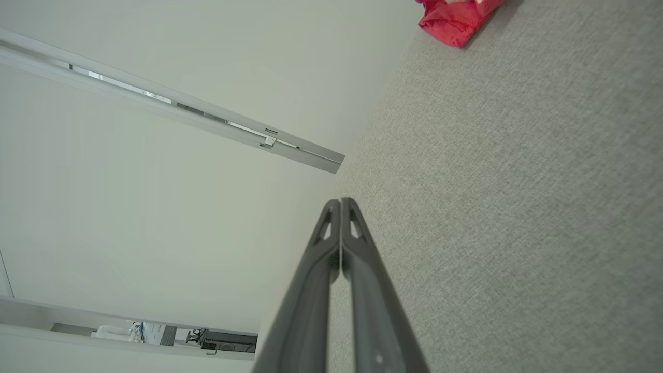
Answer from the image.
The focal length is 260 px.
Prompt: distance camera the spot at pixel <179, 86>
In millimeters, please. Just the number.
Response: 652

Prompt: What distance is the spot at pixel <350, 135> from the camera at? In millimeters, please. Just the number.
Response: 777

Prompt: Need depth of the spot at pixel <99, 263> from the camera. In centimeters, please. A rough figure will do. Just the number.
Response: 92

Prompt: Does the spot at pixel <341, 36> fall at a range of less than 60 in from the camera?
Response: Yes

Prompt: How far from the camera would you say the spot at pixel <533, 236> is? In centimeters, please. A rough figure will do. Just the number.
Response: 13

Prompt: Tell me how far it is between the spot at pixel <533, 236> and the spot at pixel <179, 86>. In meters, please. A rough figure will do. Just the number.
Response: 0.77

